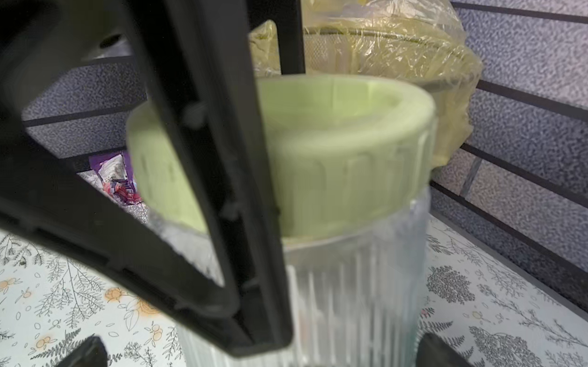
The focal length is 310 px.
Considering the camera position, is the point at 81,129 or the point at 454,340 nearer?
the point at 454,340

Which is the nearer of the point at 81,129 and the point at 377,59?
the point at 377,59

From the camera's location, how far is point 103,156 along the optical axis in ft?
1.983

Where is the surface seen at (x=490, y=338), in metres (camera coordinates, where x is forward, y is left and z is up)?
(0.401, -0.225, -0.167)

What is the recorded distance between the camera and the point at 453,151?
0.945 feet

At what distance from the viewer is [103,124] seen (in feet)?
1.955

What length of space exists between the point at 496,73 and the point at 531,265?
0.270m

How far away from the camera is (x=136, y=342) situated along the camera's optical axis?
340mm

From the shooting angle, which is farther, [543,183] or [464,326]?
[543,183]

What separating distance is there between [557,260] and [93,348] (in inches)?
22.98

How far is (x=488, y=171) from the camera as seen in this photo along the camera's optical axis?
0.533 metres

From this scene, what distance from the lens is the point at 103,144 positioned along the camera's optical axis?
61.2cm

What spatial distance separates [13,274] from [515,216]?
72.4cm

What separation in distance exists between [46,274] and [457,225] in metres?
0.654

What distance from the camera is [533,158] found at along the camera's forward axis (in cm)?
48.2

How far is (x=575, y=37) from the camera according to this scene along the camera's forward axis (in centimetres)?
41.5

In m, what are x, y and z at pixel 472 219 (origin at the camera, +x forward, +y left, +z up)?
(0.573, -0.296, -0.055)
